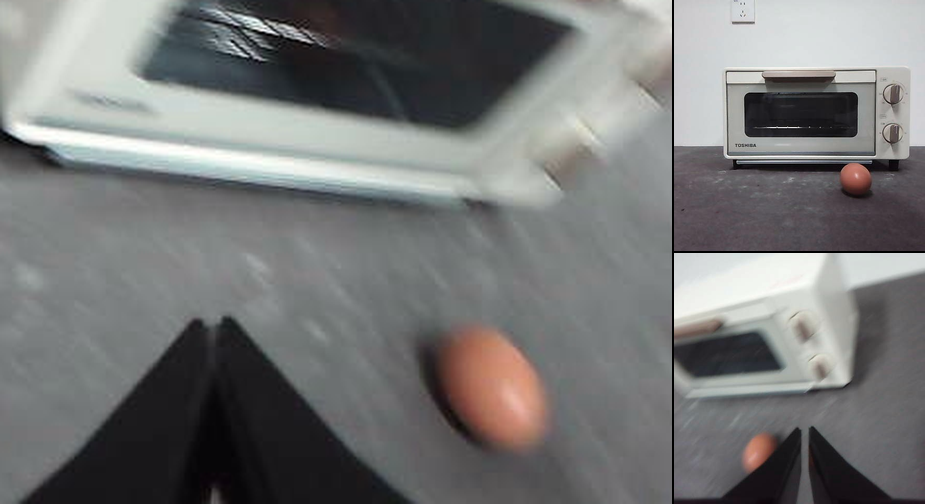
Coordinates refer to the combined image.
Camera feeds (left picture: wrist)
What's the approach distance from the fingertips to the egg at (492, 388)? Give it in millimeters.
250 mm
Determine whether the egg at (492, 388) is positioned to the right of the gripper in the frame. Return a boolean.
true
